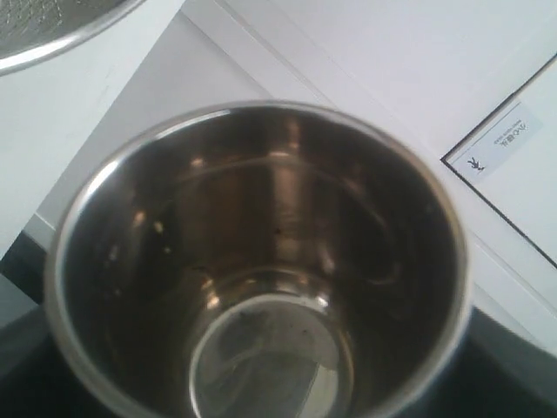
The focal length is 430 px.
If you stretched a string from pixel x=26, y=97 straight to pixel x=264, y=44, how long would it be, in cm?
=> Close to 56.8 centimetres.
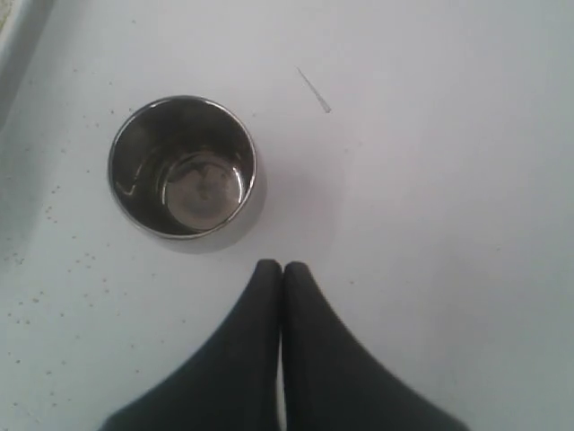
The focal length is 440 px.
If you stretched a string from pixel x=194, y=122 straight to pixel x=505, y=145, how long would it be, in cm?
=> Close to 20.7 centimetres.
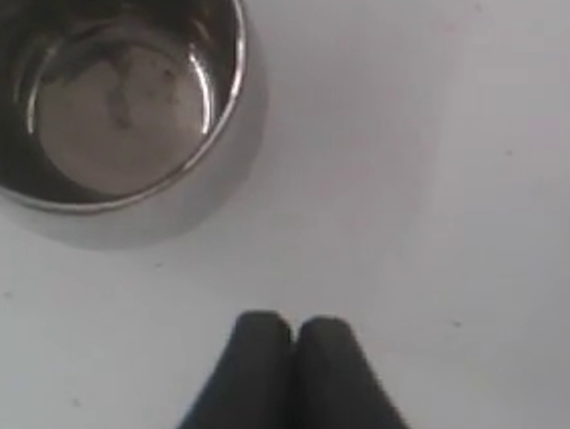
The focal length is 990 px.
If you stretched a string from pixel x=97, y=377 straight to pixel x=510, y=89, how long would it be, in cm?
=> Close to 14.2 centimetres.
